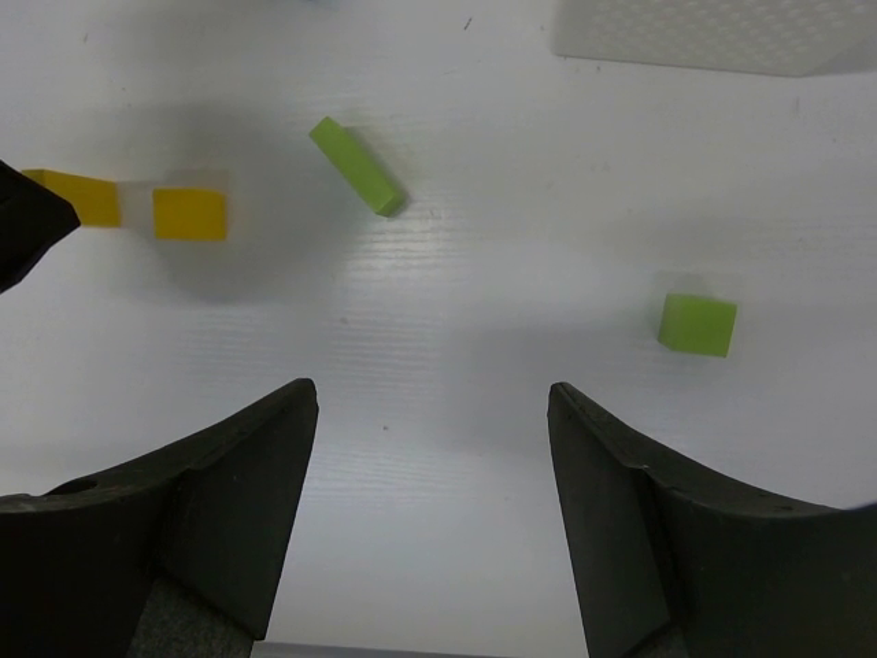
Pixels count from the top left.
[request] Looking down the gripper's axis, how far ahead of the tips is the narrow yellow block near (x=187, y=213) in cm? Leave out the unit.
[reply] 13.0
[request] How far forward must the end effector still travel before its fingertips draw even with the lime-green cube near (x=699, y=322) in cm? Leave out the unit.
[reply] 7.8
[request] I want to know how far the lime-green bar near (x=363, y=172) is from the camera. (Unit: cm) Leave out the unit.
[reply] 25.2
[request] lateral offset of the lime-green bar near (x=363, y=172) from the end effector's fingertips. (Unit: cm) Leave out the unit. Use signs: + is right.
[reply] -3.6
